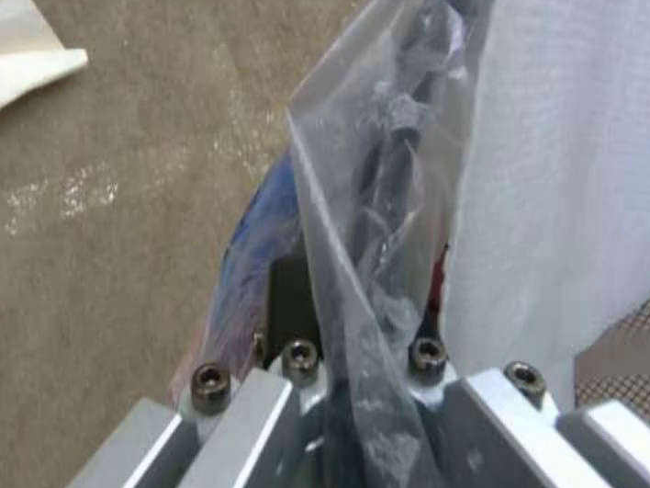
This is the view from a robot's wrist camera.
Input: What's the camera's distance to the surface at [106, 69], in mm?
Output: about 520 mm
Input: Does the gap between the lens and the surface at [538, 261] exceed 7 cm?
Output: yep
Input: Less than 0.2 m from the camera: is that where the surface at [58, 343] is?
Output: nope
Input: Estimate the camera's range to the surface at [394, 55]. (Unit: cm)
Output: about 11.8 cm
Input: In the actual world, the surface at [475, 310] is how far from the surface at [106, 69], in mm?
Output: about 528 mm
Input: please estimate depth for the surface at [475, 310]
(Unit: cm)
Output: about 12.1 cm
